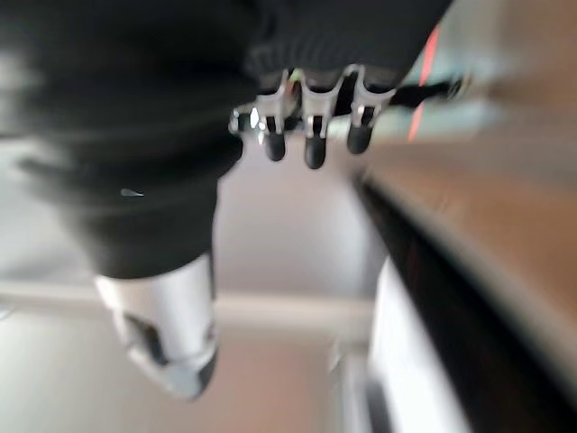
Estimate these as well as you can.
Operator: Camera distance of the point at (446, 186)?
Robot: about 167 millimeters
Operator: Pick the farther one: the point at (418, 329) or the point at (120, 261).
Robot: the point at (418, 329)
Operator: In terms of distance to the camera, which is greater: the point at (297, 27) or the point at (195, 282)?
Robot: the point at (195, 282)
Operator: Find the distance between the point at (297, 27) and the point at (557, 327).
Robot: about 89 millimeters
Operator: Say the depth of the point at (557, 327).
Robot: about 67 millimeters
Operator: What's the distance between the point at (439, 202) and the point at (195, 282)?
Robot: about 108 millimeters
Operator: Estimate the camera's range to the point at (439, 202).
Robot: about 126 millimeters
Operator: Judging from the image, how far is the point at (120, 261) from the point at (446, 186)?
Robot: about 172 millimeters
